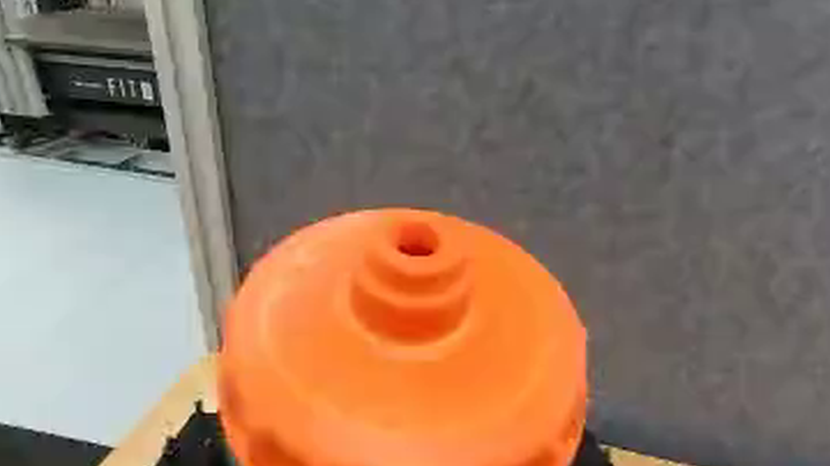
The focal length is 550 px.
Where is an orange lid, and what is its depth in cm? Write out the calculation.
Location: (402, 354)
Opposite edges: (220, 381), (586, 381)
Size in the image = 586 - 220 = 366 px
Physical size ≈ 6.5 cm
Distance from the camera = focal length * physical size / size in the image = 550 * 6.5 / 366 = 9.8 cm
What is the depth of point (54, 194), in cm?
260.4
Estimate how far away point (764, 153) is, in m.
0.376
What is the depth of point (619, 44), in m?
0.369
